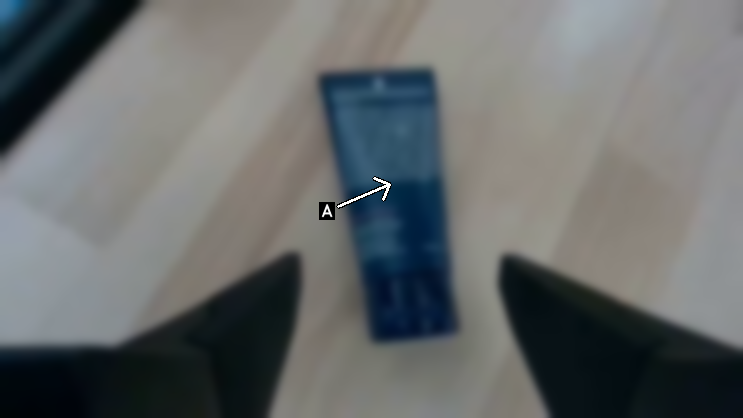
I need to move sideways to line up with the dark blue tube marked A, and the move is 4 millimeters to the left.
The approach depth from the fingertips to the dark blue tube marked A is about 26 millimeters.
